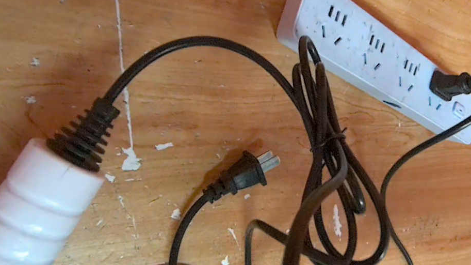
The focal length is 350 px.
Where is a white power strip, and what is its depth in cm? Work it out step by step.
Location: (367, 56)
Edges: (357, 86), (396, 34)
Size in pixels = √((396 - 357)² + (86 - 34)²) = 65 px
True size ≈ 5.2 cm
Distance from the camera = focal length × true size / size in pixels = 350 × 5.2 / 65 = 28.0 cm
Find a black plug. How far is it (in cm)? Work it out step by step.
Location: (246, 174)
Edges: (214, 181), (279, 160)
Size in pixels = √((279 - 214)² + (181 - 160)²) = 68 px
True size ≈ 4.5 cm
Distance from the camera = focal length × true size / size in pixels = 350 × 4.5 / 68 = 23.2 cm
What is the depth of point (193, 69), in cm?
22.1
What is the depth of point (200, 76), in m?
0.224
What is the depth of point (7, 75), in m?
0.173
